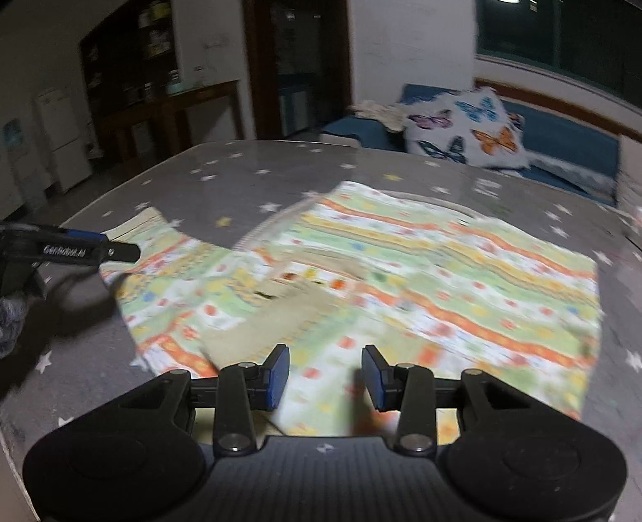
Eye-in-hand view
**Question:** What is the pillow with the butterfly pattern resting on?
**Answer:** The butterfly pillow is resting on the blue sofa.

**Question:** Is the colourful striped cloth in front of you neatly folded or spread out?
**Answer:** The cloth is loosely spread out, with part of it folded over unevenly.

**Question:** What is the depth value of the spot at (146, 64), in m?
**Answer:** Close to 2.51 metres.

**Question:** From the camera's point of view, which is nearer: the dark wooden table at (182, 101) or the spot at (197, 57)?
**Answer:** The dark wooden table at (182, 101) is in front.

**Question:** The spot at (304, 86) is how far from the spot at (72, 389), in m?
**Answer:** Estimated: 3.60 metres.

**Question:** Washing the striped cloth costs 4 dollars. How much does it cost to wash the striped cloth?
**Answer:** It costs 4 dollars to wash the striped cloth.

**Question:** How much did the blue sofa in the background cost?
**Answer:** I can't tell what the sofa cost from this photo.

